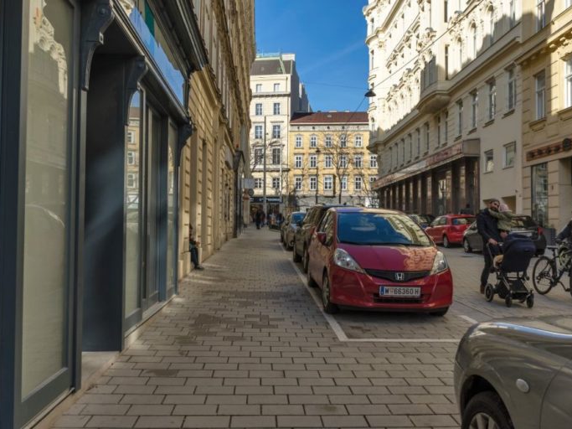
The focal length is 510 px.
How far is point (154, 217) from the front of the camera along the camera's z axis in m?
7.34

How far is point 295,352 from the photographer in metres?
5.37

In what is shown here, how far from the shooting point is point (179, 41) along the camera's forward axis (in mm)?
8185

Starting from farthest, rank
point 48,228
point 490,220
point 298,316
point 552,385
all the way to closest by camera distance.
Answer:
point 490,220 > point 298,316 > point 48,228 > point 552,385

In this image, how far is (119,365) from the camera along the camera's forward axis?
483 centimetres

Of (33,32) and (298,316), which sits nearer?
(33,32)

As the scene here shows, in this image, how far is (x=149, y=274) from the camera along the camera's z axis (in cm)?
698

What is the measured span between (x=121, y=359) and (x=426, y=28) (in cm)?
3480

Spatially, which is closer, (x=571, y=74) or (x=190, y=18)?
(x=190, y=18)

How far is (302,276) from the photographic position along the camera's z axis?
39.2 feet

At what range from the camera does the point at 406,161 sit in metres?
42.7

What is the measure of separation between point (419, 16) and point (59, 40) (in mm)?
37987

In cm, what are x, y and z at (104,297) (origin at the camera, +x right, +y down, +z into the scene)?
(-177, 81, 504)

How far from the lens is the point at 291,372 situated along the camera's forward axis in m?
4.68

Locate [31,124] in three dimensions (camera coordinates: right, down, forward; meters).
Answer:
(-1.62, -0.57, 3.29)

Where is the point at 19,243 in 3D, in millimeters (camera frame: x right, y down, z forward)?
(-1545, 168, 3011)

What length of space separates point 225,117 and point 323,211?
830cm

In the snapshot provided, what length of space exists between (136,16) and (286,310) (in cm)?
448

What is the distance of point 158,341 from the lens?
19.0 ft

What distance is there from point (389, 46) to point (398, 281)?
148 ft

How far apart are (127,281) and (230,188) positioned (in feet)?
69.2

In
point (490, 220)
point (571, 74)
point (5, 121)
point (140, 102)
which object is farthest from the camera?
point (571, 74)

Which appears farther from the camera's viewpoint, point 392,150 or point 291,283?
point 392,150
